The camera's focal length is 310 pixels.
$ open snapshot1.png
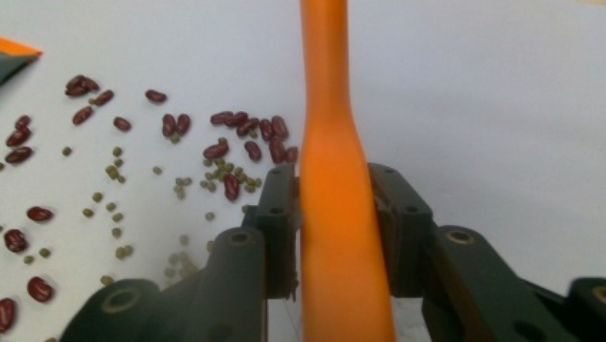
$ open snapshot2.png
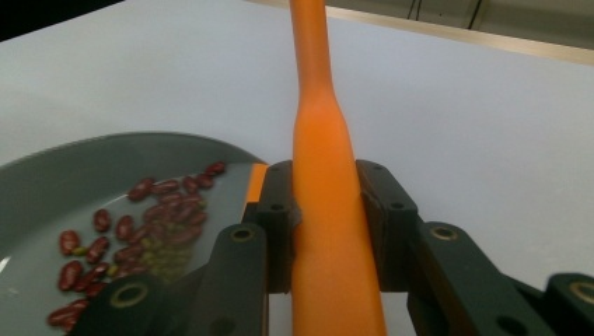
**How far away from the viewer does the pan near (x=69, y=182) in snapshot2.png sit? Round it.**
It's 17 cm away.

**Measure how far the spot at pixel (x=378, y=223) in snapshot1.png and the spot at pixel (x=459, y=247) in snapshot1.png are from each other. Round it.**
That's roughly 2 cm.

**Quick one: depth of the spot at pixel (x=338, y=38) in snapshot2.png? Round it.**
Roughly 34 cm from the viewpoint.

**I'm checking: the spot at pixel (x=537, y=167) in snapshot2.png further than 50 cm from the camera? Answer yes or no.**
no

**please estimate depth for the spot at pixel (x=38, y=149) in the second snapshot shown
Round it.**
The camera is 22 cm from the spot at pixel (x=38, y=149) in the second snapshot shown.

